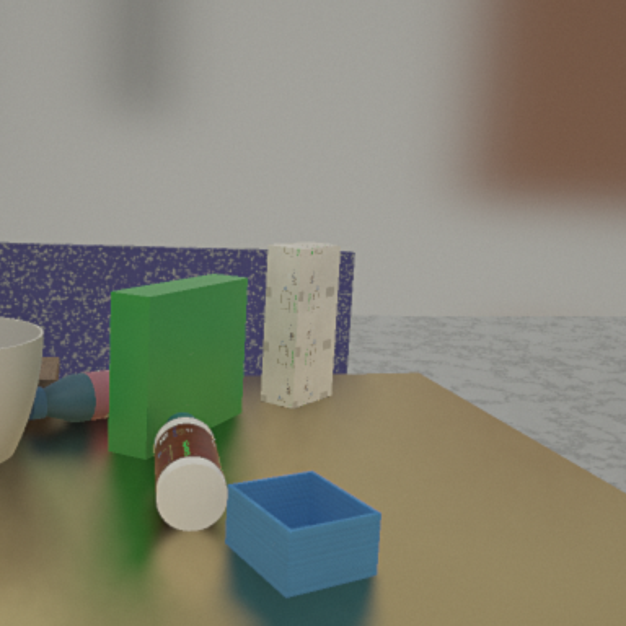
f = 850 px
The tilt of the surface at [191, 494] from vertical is 0°.
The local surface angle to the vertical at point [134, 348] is 0°.
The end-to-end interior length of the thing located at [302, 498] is 7.9 cm.
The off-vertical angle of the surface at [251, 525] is 0°.
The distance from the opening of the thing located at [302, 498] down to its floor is 4.0 cm.
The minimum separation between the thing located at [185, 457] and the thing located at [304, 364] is 18.3 cm.
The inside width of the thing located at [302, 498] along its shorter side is 6.3 cm.
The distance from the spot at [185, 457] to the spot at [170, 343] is 17.0 cm.
